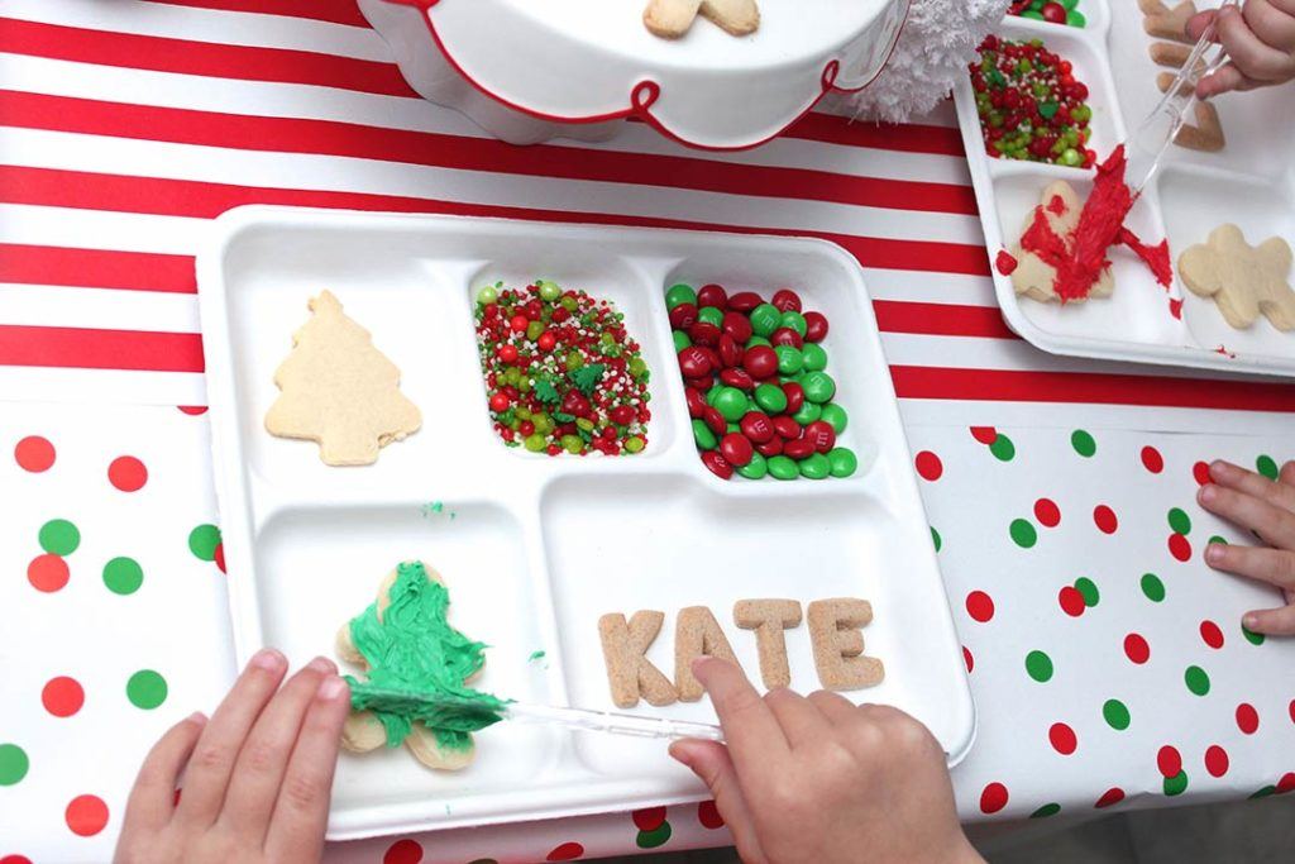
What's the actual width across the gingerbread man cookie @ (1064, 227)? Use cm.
5.3 cm
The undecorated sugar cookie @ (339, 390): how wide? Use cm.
6.1 cm
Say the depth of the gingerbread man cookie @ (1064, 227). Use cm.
81.4 cm
